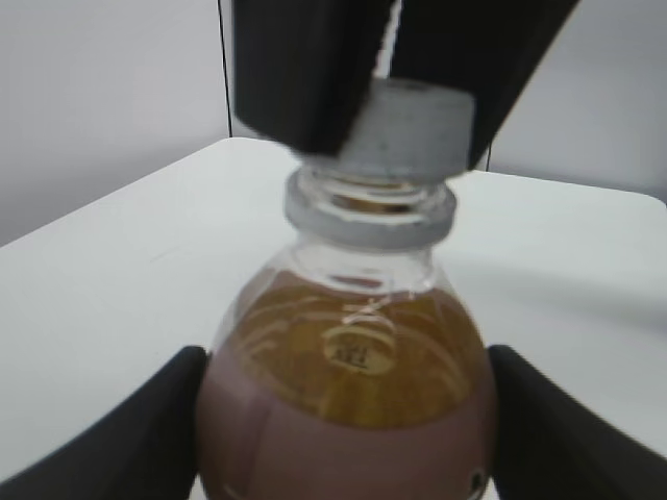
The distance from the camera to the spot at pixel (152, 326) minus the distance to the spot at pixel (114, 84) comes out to -9 inches.
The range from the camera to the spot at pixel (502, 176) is 25 inches.
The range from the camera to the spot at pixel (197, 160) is 27 inches.
